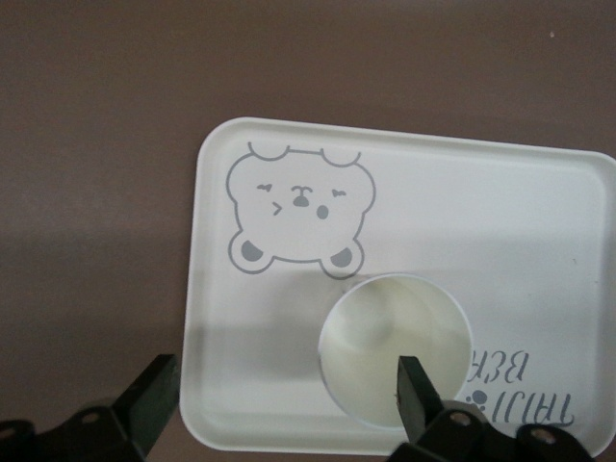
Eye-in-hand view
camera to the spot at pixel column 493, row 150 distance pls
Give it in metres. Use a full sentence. The depth of the spot at pixel column 493, row 150 is 0.264 m.
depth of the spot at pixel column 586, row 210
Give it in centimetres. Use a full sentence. The z-distance from the camera to the spot at pixel column 586, row 210 is 27.4 cm.
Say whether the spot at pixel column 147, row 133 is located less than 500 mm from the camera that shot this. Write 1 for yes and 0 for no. 1
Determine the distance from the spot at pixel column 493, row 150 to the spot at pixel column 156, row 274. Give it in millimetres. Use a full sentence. A string stretched from the spot at pixel column 493, row 150 to the spot at pixel column 156, row 274 would measure 251 mm.
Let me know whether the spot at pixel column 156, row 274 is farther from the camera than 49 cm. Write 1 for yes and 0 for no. 0
